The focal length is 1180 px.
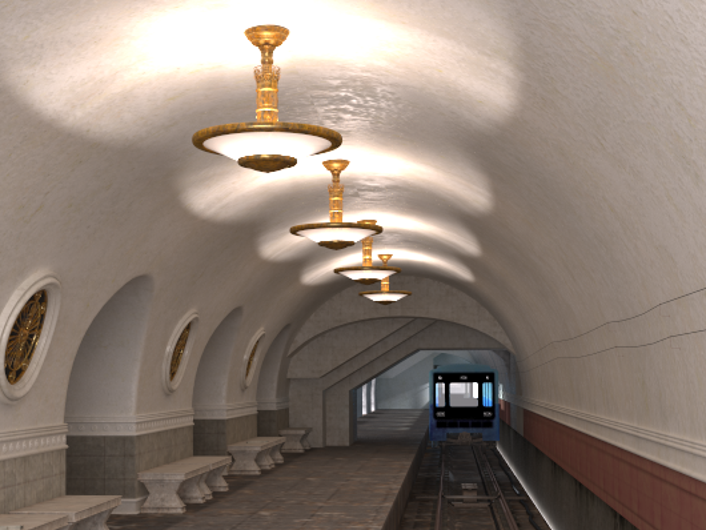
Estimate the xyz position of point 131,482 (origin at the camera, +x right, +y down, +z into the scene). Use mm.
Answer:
(-2761, 2711, 14516)

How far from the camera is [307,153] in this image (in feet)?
26.0

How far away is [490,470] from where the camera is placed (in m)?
31.3

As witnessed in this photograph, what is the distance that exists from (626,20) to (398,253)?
665 inches

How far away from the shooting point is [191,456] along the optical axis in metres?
17.7

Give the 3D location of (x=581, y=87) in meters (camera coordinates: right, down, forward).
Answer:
(1.27, -0.99, 6.69)

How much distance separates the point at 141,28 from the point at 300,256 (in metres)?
12.0

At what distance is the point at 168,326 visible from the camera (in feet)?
50.6

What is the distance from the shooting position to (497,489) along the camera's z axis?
26940mm

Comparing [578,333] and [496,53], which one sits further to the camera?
[578,333]

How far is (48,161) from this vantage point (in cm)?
885

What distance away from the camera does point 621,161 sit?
7252 millimetres

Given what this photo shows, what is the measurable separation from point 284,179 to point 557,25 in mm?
7516

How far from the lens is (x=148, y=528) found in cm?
1311

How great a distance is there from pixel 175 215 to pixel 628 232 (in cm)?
560

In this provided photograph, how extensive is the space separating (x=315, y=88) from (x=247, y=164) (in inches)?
75.4

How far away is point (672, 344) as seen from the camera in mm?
8472

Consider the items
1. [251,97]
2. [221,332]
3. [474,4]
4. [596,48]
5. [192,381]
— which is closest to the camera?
[596,48]

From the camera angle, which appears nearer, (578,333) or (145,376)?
(578,333)

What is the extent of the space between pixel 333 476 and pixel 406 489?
142 cm

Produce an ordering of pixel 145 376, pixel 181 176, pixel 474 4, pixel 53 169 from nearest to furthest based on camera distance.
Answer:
1. pixel 474 4
2. pixel 53 169
3. pixel 181 176
4. pixel 145 376

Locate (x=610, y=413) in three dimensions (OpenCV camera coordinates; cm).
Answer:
(269, 155, 1234)
